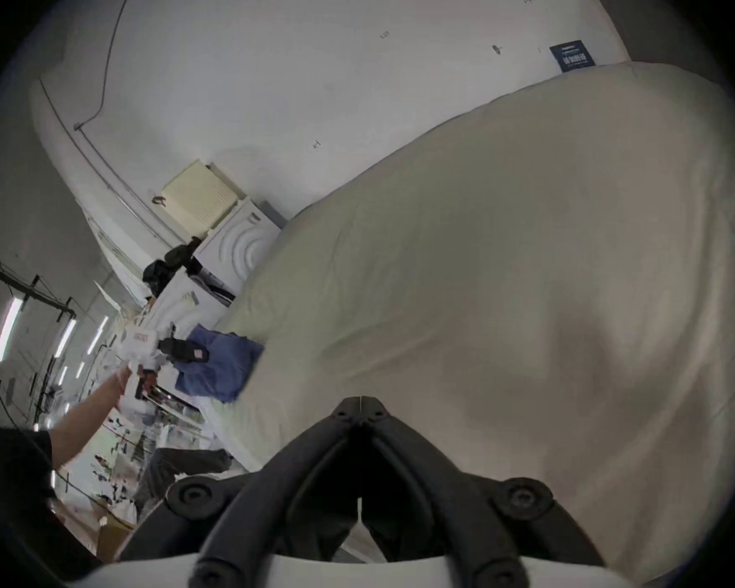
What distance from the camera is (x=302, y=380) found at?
0.30 meters

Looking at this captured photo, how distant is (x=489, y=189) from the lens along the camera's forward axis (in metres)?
0.29

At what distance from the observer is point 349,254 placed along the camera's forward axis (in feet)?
1.46

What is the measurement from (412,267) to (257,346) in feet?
1.22

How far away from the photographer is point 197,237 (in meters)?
1.34

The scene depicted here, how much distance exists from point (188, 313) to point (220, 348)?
2.602 ft

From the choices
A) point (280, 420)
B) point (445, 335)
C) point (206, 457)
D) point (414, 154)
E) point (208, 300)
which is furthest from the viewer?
point (208, 300)

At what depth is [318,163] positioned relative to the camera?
1172mm

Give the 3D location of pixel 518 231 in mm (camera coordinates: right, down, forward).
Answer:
(157, -65, 211)

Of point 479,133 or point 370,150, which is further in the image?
point 370,150

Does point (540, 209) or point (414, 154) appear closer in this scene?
point (540, 209)

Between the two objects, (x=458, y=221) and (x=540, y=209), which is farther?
(x=458, y=221)

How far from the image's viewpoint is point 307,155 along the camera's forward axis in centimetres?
114.6

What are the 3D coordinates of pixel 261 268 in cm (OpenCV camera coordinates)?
(-50.1, -12.0, 105.5)

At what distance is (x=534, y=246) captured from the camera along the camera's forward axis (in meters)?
0.19

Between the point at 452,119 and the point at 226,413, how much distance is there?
1237 mm

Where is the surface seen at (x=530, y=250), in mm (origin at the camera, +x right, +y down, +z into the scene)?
(153, -41, 189)

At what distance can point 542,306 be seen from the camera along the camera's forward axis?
153 millimetres

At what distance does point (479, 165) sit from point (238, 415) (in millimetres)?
642

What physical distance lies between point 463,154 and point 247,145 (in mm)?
1343

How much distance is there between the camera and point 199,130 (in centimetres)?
109.7

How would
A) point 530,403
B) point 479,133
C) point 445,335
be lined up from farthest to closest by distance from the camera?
point 479,133 > point 445,335 > point 530,403

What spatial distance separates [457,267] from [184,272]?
4.234ft
